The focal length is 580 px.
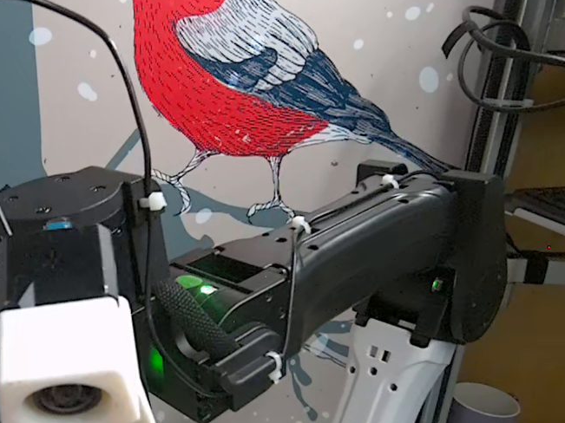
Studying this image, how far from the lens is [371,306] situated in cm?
51.0

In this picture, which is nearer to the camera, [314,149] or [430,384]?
[430,384]

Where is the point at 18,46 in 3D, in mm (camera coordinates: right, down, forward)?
(-292, -179, 638)

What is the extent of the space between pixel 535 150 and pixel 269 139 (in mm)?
310

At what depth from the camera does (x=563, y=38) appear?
0.78 meters

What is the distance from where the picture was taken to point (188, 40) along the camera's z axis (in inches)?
27.42

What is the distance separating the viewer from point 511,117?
789 millimetres

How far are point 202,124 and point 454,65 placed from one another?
0.29 metres

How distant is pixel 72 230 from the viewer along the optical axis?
0.487 ft

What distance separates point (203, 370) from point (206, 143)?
1.549ft

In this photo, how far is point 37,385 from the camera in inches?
4.68

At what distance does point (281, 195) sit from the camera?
0.77 meters

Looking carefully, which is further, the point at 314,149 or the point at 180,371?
the point at 314,149

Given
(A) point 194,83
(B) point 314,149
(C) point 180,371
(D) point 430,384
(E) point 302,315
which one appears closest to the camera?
(C) point 180,371

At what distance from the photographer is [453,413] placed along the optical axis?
0.90m

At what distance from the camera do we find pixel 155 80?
694 mm

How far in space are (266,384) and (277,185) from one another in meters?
0.47

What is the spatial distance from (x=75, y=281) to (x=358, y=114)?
660mm

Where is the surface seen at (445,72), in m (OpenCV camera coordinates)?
(0.166, -0.139, 0.794)

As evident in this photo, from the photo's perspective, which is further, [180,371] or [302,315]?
[302,315]

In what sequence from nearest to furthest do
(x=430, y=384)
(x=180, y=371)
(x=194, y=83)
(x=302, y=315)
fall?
(x=180, y=371) → (x=302, y=315) → (x=430, y=384) → (x=194, y=83)

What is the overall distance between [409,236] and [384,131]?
1.235ft

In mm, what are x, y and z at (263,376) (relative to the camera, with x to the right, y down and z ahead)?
(-10, 79, 306)
